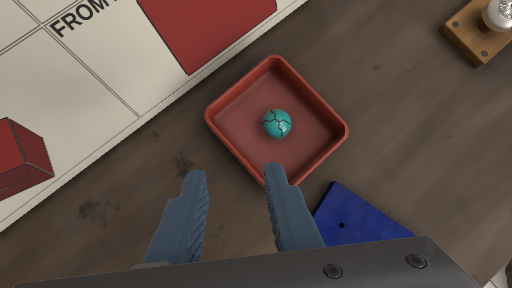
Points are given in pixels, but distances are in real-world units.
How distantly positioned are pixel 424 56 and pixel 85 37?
27.4 cm

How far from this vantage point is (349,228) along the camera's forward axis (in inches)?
8.50

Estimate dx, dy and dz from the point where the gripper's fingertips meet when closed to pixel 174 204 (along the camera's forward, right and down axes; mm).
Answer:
(-39, -25, 5)

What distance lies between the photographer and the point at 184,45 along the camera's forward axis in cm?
21.1

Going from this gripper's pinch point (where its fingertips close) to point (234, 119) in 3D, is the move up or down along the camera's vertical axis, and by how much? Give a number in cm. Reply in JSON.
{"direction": "up", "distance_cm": 4.3}

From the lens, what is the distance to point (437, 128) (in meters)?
0.244

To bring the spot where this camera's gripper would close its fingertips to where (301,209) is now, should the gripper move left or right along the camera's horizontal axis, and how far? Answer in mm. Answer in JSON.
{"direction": "right", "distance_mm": 31}

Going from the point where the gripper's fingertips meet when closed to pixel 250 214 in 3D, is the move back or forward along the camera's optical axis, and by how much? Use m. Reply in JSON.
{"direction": "forward", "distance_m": 0.065}

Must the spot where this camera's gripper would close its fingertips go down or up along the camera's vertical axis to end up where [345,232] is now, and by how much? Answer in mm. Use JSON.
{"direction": "down", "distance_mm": 47}

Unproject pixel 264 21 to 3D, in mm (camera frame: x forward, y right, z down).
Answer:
(240, 7, -107)

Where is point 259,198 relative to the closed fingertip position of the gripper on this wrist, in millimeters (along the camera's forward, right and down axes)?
(67, 15, 23)

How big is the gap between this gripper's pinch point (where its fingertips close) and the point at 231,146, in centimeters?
5.0

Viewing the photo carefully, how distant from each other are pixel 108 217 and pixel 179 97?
11.4cm

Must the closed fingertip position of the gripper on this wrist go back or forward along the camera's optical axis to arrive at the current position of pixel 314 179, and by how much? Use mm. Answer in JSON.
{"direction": "forward", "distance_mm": 71}

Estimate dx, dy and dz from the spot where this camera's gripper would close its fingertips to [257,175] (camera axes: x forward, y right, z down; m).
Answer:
(0.042, 0.013, 0.001)

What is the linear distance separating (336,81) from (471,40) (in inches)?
4.90

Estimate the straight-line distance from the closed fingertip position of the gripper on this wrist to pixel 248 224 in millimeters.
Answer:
78

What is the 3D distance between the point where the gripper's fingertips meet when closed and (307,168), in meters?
0.074

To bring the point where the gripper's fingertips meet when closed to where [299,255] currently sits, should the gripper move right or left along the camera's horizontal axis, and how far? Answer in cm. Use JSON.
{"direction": "right", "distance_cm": 2.3}

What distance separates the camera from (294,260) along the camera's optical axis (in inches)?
2.79
